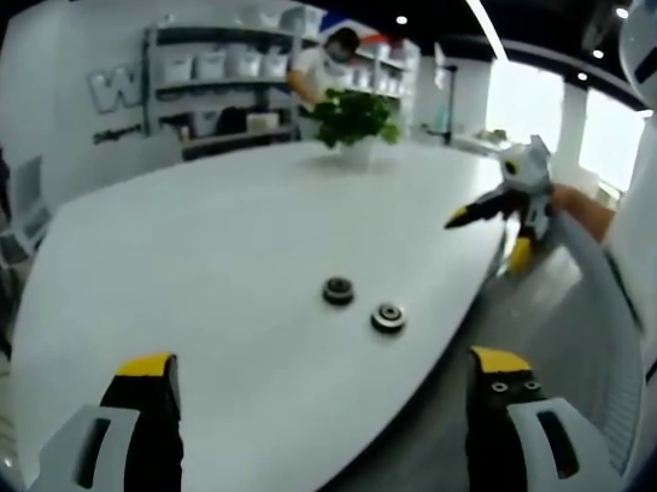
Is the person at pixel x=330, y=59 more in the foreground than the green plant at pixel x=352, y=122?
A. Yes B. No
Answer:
B
